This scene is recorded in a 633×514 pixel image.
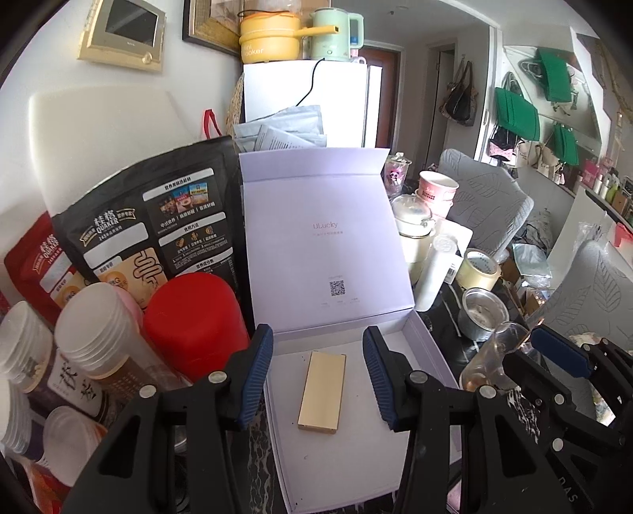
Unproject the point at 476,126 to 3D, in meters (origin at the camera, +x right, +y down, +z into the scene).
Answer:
(1.279, -1.120, 1.367)

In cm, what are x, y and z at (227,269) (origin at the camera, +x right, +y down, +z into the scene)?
(-11.3, 0.2, 30.0)

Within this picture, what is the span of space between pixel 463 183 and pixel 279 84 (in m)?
0.722

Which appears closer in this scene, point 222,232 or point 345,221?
point 222,232

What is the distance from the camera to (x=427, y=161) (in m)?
2.670

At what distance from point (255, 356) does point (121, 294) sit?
0.701ft

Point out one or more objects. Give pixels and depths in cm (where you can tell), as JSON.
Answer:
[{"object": "lilac box", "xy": [425, 348], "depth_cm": 29.9}, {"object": "flat gold bar", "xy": [321, 392], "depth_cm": 25.2}, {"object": "red canister", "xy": [194, 320], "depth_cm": 19.4}, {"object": "glass jug", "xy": [491, 356]}]

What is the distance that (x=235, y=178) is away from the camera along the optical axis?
10.34 inches

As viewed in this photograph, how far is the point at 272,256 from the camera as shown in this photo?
0.317 metres

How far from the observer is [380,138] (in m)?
3.369

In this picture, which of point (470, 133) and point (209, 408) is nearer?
point (209, 408)

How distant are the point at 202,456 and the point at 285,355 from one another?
29.6 centimetres

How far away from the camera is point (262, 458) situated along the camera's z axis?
0.217 meters

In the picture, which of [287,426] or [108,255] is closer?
[108,255]

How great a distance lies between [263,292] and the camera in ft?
0.995

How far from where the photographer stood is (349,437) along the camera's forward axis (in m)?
0.240

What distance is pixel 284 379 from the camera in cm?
30.0

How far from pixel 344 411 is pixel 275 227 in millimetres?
261
